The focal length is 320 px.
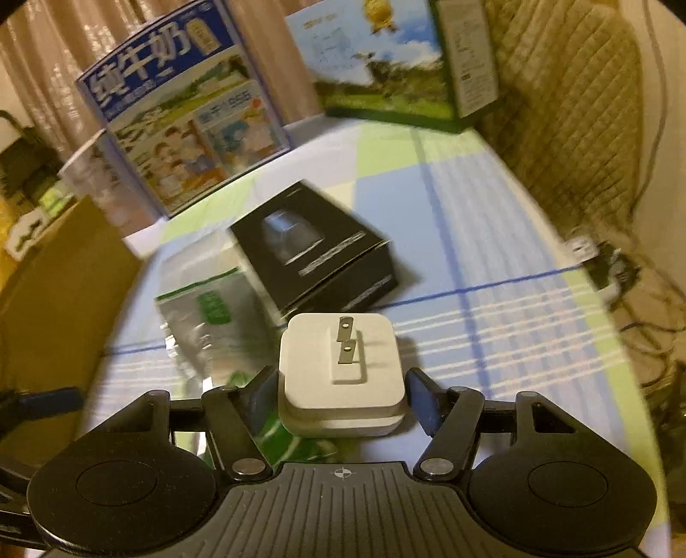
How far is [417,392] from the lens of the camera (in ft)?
0.378

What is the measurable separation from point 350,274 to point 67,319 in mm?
309

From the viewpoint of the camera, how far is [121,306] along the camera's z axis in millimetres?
335

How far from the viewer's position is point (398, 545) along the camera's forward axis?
0.038 metres

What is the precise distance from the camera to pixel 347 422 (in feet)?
0.399

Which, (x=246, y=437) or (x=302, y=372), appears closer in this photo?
(x=246, y=437)

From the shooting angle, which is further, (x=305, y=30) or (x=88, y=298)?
(x=305, y=30)

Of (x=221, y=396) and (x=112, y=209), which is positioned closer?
(x=221, y=396)

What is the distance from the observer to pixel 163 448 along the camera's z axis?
0.183ft

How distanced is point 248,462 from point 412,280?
7.14 inches

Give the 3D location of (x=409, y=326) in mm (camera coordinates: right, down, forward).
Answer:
(42, 19, 198)

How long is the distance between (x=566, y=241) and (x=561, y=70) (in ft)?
1.081

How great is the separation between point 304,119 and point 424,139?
285mm

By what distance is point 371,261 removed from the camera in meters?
0.191

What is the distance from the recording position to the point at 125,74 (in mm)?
268

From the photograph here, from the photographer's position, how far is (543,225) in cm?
21.1

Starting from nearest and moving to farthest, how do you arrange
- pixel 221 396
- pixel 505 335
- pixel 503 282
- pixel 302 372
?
pixel 221 396, pixel 302 372, pixel 505 335, pixel 503 282

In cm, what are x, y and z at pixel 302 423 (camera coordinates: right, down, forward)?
(-1.6, 5.1, 12.2)

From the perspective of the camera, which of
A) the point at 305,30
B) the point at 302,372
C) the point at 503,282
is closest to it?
the point at 302,372

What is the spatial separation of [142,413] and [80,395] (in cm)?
29.5

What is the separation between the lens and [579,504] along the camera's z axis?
37mm

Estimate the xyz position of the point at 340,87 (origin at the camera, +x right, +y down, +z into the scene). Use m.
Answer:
(-0.004, -0.318, 0.416)

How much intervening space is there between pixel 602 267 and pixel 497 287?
1.274 ft
